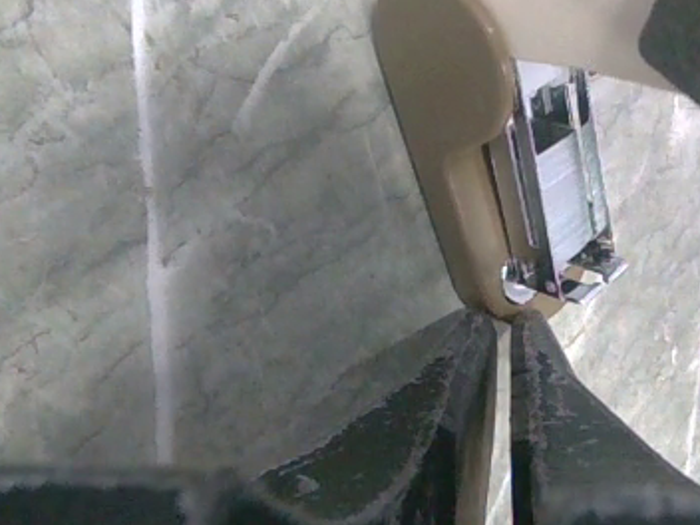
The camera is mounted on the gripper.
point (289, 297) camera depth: 131 millimeters
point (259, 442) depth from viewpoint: 134 millimeters
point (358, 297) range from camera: 138 millimeters
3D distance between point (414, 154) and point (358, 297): 24 millimeters
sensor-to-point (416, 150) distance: 132 millimeters
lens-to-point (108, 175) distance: 114 millimeters
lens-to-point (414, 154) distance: 134 millimeters
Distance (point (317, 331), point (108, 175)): 39 millimeters
